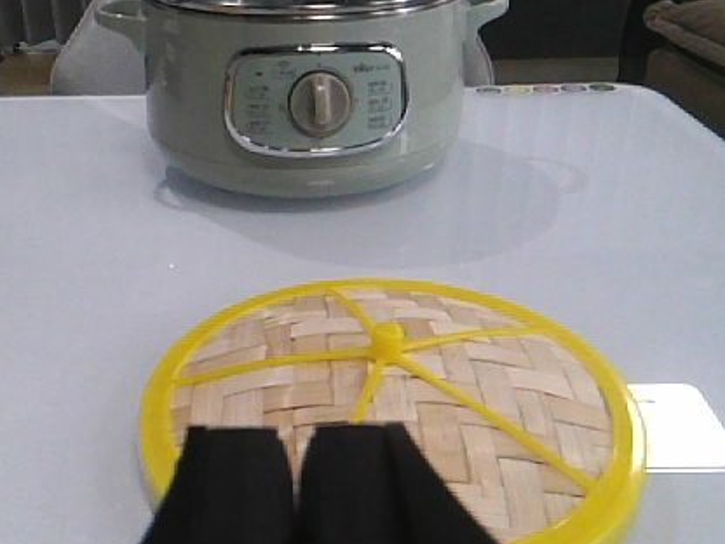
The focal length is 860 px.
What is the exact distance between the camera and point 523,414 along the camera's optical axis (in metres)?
0.363

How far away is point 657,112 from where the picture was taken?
2.671ft

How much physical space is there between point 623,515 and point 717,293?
229mm

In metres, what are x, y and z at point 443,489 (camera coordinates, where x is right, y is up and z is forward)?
(0.009, -0.024, 0.098)

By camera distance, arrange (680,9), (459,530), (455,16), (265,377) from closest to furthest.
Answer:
1. (459,530)
2. (265,377)
3. (455,16)
4. (680,9)

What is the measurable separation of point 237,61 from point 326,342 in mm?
229

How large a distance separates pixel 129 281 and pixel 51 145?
259mm

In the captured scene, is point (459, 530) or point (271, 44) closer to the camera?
point (459, 530)

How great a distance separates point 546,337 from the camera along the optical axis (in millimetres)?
429

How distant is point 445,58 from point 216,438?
52.2 cm

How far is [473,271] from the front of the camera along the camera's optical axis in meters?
0.533

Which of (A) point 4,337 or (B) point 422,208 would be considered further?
(B) point 422,208

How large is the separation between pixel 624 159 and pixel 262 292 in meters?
0.349

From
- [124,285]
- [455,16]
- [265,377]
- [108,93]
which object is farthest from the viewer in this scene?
[108,93]

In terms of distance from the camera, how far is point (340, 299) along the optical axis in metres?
0.443

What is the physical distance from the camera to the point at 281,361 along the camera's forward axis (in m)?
0.382

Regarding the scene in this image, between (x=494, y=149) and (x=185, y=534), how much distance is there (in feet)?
2.165

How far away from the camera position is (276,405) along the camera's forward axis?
35.9cm

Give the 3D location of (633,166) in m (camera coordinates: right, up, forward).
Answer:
(0.210, 0.083, 0.694)

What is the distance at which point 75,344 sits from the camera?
1.476 ft

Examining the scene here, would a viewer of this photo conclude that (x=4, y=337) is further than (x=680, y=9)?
No

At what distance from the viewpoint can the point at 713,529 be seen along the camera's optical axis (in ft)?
1.158

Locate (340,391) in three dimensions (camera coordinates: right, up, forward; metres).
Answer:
(-0.009, -0.050, 0.362)
